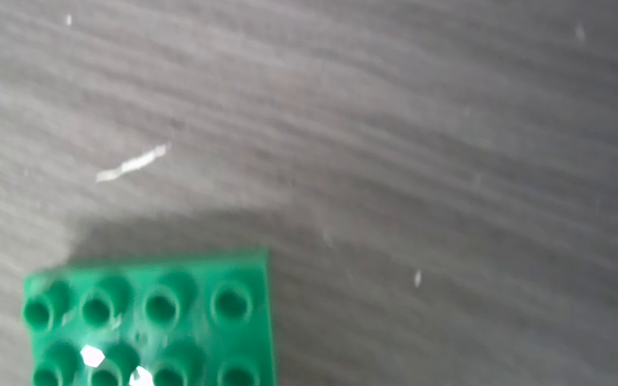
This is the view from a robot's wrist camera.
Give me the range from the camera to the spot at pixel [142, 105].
90 millimeters.
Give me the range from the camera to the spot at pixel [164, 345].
74 millimeters.
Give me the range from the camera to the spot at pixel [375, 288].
96 millimeters.
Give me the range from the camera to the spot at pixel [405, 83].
95 millimeters.
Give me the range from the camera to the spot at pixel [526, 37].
96 millimeters.
